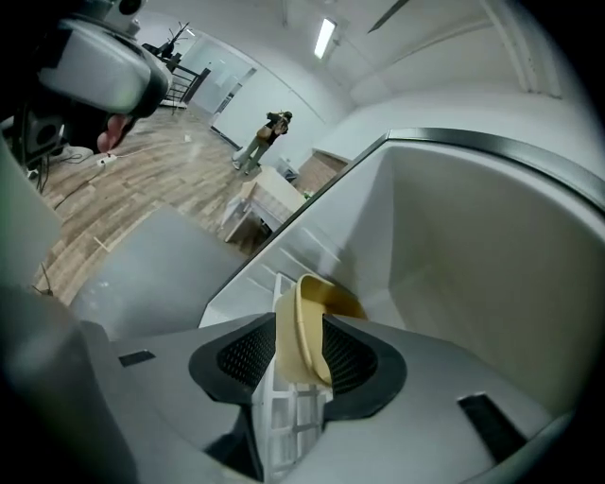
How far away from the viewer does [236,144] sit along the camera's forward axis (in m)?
3.175

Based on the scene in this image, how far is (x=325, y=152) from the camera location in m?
2.193

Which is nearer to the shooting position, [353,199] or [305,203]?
[353,199]

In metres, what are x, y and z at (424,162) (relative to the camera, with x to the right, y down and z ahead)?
(0.078, -0.050, 0.066)

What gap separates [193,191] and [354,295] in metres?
1.953

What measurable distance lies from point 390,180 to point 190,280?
18.13 inches

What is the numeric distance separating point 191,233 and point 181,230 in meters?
0.036

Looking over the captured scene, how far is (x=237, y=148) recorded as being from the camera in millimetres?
3248

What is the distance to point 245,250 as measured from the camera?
156.0 cm

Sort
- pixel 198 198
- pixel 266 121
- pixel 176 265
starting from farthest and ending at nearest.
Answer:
pixel 266 121 > pixel 198 198 > pixel 176 265

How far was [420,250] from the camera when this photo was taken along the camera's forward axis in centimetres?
13.4

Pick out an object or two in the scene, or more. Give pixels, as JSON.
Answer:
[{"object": "person", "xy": [264, 137]}]

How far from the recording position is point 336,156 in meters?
1.682

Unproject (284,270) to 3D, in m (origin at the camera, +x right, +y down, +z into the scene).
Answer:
(-0.023, 0.039, 0.186)

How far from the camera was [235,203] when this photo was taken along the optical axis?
111.4cm

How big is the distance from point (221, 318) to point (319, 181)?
1.812 metres

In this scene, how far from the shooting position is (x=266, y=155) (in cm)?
339.5

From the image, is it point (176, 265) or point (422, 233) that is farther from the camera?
point (176, 265)
